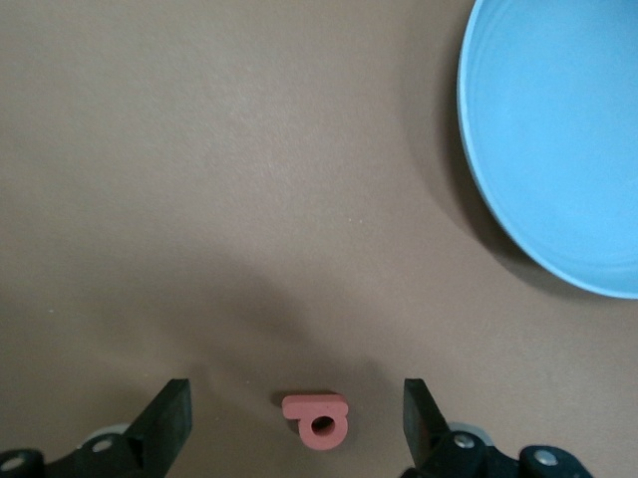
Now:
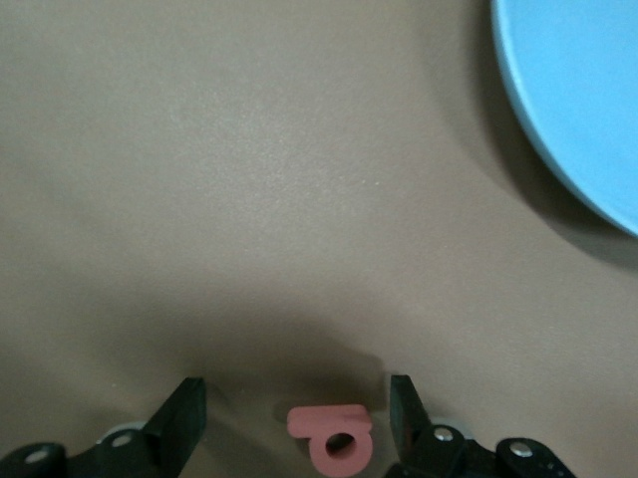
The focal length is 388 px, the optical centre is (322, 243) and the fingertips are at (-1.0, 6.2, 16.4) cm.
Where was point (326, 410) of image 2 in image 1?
[313, 398]
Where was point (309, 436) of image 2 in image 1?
[299, 418]
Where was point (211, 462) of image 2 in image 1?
[213, 427]
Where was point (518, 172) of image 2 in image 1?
[474, 216]
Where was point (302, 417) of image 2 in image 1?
[294, 403]
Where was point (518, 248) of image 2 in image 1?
[471, 275]
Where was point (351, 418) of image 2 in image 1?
[332, 405]
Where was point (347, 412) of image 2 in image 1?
[329, 400]
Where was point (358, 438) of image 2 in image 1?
[337, 420]
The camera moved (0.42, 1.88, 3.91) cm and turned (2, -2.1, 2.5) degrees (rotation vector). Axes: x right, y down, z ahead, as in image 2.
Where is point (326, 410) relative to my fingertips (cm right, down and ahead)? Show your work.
Match in image 1: (313, 398)
Lens distortion: small
With the camera's turn undone = (313, 398) rotated by (-2, 2.1, -2.5) degrees = (334, 414)
Parallax in x = 334 − 326 = 8 px, too small to triangulate
Estimated depth ≈ 14.8 cm
Right of the camera = (x − centre x) × depth / focal length = (326 − 322) × 14.8 / 388 = 0.2 cm
Down from the camera = (y − centre y) × depth / focal length = (410 − 243) × 14.8 / 388 = 6.4 cm
From the fingertips = (right, down, depth) − fingertips = (0.2, 6.4, 14.8) − (-1.0, 6.2, 16.4) = (1.2, 0.2, -1.6) cm
If I closed now, would that point be between the fingertips? yes
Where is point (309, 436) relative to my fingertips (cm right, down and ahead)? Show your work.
Match in image 1: (299, 418)
Lens distortion: small
With the camera's turn undone = (299, 418) rotated by (-2, 2.1, -2.5) degrees = (321, 435)
Parallax in x = 321 − 309 = 12 px
Pixels from centre = 321 − 322 = -1 px
Depth = (focal length × move right − pixels from centre × move ahead) / parallax = (388 × 0.42 − (-1) × 3.91) / 12 = (162.96 − (-3.91)) / 12 = 166.87 / 12 = 13.9 cm
Right of the camera = (x − centre x) × depth / focal length = (309 − 322) × 13.9 / 388 = -0.5 cm
Down from the camera = (y − centre y) × depth / focal length = (436 − 243) × 13.9 / 388 = 6.9 cm
From the fingertips = (right, down, depth) − fingertips = (-0.5, 6.9, 13.9) − (-1.0, 6.2, 16.4) = (0.5, 0.7, -2.5) cm
If I closed now, would that point be between the fingertips? maybe
